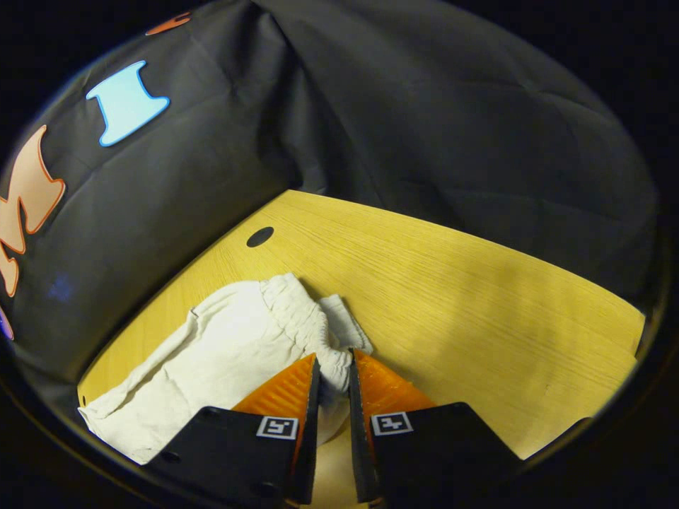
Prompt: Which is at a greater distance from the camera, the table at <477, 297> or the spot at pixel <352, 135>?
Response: The spot at pixel <352, 135>, I'd say.

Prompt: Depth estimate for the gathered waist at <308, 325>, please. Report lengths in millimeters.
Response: 165 mm, roughly.

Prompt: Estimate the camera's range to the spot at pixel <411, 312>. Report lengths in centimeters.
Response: It's roughly 16.9 cm from the lens.

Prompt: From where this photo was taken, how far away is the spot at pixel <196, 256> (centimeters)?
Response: About 42.5 cm.

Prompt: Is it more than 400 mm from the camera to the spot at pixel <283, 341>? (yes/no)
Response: no

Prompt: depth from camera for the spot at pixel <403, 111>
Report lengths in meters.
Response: 0.395 m from the camera.

